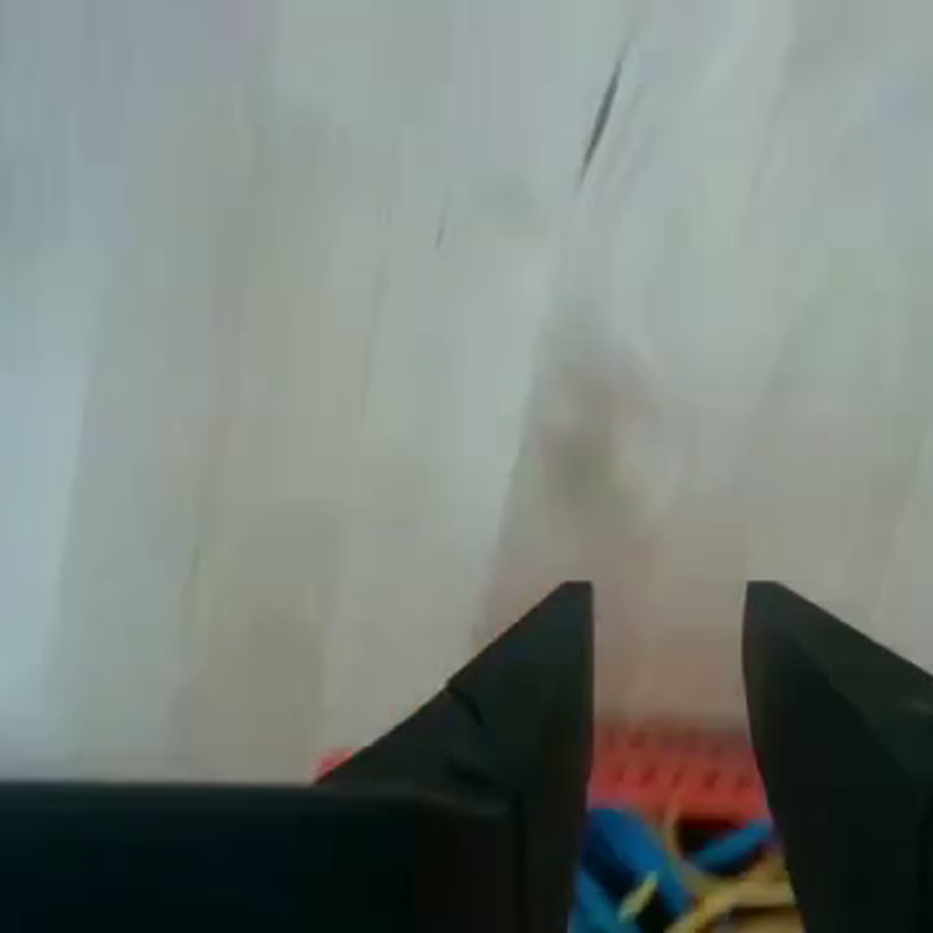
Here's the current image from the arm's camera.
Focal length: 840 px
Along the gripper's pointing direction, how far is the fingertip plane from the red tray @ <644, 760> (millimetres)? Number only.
89
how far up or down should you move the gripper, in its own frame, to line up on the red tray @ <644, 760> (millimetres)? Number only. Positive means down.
94
